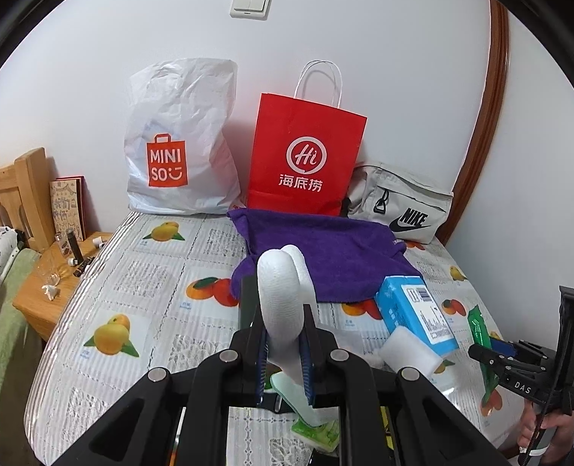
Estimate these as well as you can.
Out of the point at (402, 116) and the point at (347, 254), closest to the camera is the point at (347, 254).
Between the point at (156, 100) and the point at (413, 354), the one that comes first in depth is the point at (413, 354).
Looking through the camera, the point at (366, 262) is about 18.1 in away.
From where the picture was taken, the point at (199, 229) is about 17.5 in away.
